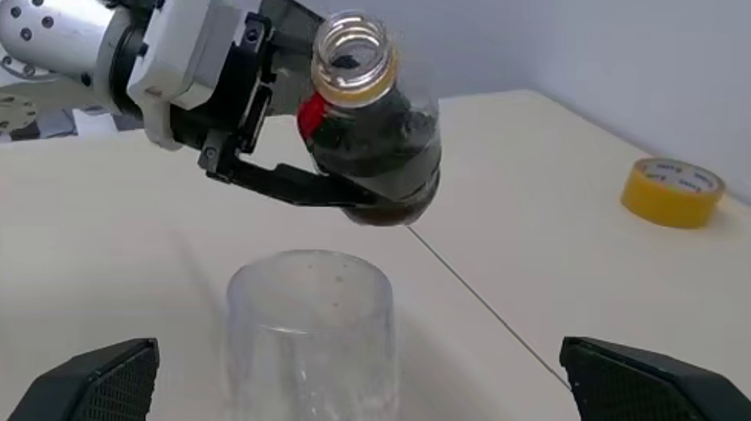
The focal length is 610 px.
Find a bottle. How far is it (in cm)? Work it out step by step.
Position in the image: (370, 123)
Opposite edges: (313, 156), (420, 87)
Size in pixels = √((420 - 313)² + (156 - 87)²) = 127 px
Real size ≈ 5.0 cm
Distance = focal length × real size / size in pixels = 610 × 5.0 / 127 = 24.0 cm
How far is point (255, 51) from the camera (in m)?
0.267
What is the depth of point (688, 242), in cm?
59.9
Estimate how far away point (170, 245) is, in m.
0.562
